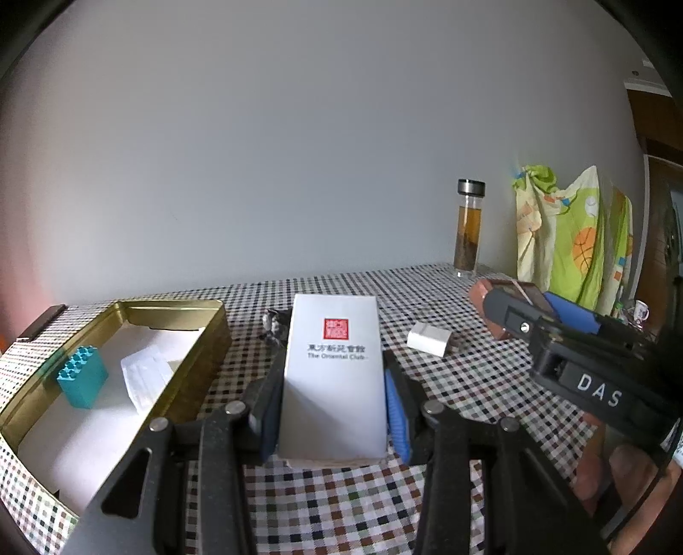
How do pixel x=216, y=150 and the small white block compare, which is closer to the camera?
Answer: the small white block
Give me the depth of the table at x=469, y=384.
Answer: about 8.5 inches
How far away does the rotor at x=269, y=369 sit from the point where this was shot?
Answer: not found
How far does the camera sit from pixel x=444, y=206?
Answer: about 20.4 inches
Give an estimate of the distance between pixel x=232, y=422 and pixel x=227, y=193.
Answer: about 17.3 inches
Say the depth of the gold tin at x=127, y=305.
Answer: about 11.0 inches
